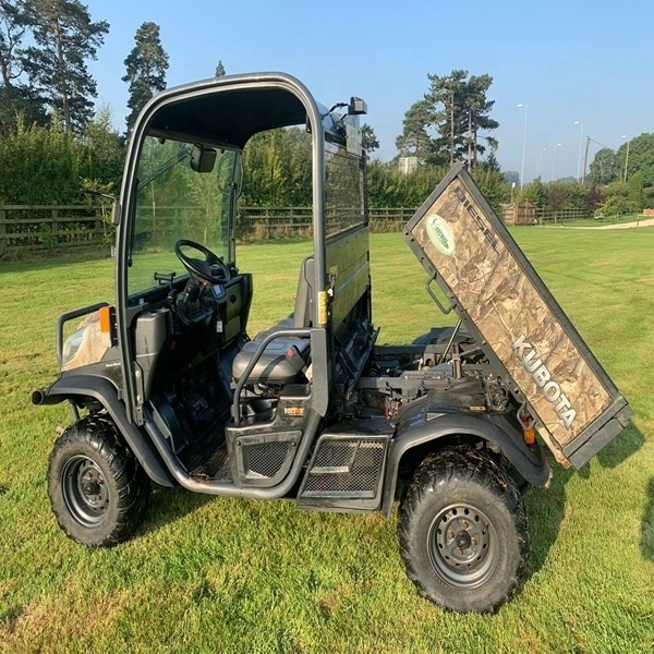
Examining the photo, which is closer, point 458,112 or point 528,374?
point 528,374

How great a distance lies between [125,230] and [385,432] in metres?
1.77

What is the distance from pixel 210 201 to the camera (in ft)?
14.5

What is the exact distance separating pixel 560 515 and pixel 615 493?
1.87ft

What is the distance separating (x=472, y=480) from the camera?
3.00m

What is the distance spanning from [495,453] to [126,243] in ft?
7.68

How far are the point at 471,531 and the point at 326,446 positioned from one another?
0.85 metres

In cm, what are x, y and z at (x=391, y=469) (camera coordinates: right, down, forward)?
(33, 72, 307)

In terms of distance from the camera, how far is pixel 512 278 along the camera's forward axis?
9.78ft

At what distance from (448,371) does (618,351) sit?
507cm

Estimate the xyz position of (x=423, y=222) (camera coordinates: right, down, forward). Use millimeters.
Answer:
(489, -528, 3064)

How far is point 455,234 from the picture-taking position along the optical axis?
3029 millimetres

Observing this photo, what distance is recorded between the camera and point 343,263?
3.63 m

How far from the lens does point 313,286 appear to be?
3084mm

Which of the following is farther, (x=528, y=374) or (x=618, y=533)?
(x=618, y=533)

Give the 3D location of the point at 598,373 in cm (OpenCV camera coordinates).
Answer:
(133, 23, 296)

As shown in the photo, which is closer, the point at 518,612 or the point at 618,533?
the point at 518,612

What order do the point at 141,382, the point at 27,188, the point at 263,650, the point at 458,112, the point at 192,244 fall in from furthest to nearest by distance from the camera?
the point at 458,112 > the point at 27,188 > the point at 192,244 > the point at 141,382 > the point at 263,650

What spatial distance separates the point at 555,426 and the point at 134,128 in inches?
105

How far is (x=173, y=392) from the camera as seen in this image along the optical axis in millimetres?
3832

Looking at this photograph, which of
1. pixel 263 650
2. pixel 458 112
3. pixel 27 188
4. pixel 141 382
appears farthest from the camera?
pixel 458 112

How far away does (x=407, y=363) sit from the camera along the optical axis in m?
4.42

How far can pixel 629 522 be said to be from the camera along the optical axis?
383cm
